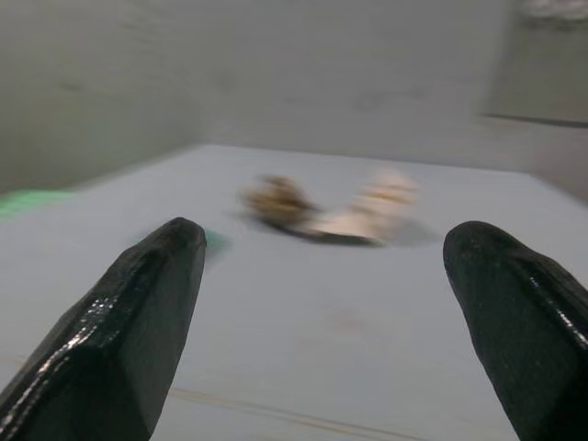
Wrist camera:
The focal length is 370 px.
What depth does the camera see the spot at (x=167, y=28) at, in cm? 87.7 cm
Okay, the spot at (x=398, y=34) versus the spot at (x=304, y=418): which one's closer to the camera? The spot at (x=304, y=418)
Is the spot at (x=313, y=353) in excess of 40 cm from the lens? No
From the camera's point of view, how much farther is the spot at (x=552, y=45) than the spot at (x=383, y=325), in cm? 53.7 cm
